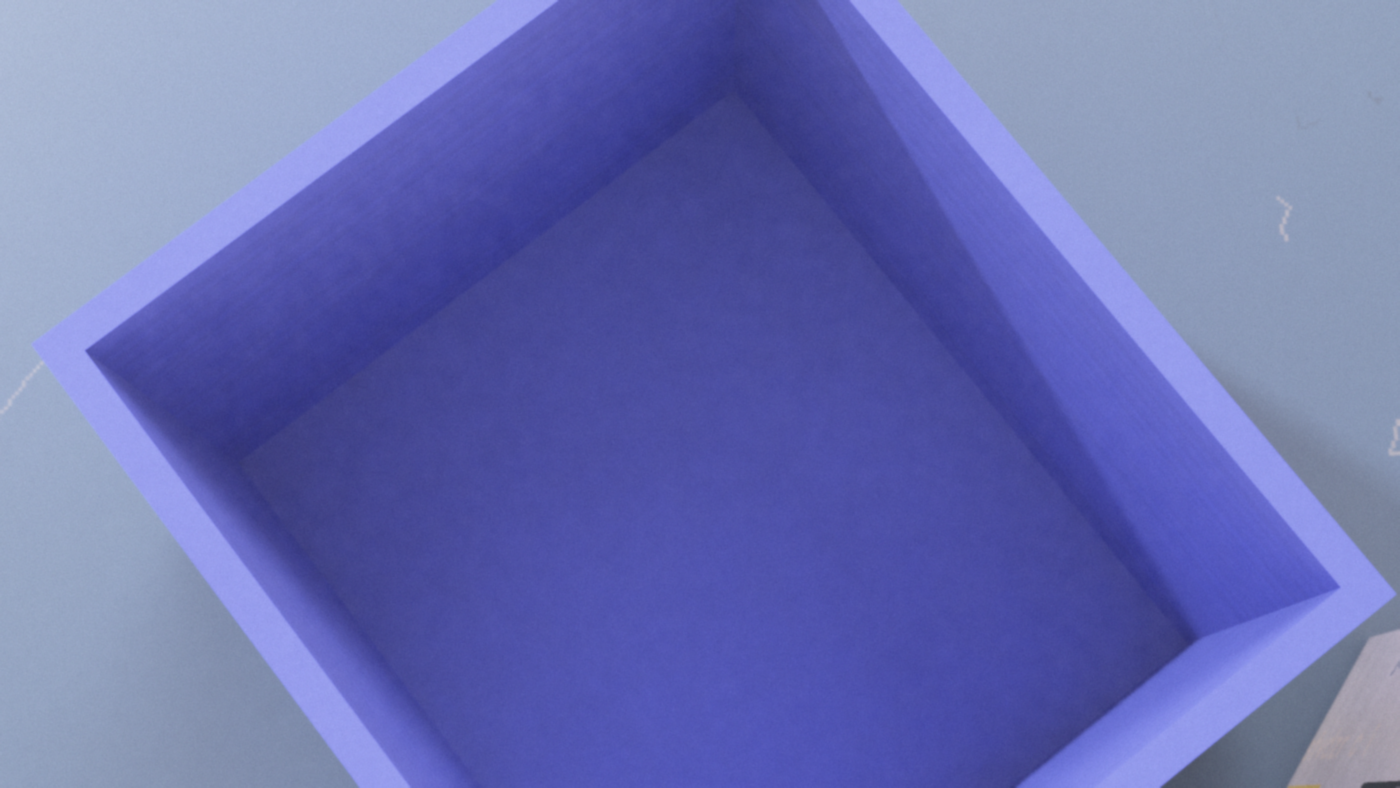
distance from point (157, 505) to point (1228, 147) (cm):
17.5
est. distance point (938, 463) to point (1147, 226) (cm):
4.9
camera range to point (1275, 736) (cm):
32.3
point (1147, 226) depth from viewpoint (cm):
33.7
